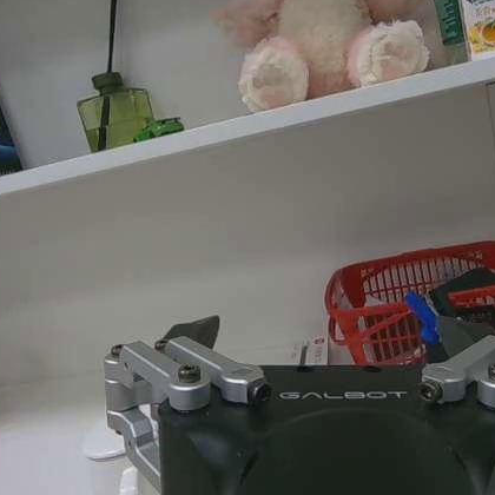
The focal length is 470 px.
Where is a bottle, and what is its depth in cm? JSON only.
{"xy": [116, 114], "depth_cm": 64.3}
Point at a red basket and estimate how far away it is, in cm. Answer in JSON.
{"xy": [380, 332], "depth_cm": 51.4}
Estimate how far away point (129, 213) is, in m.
0.71
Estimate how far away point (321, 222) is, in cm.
67.1
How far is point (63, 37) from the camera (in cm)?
66.3
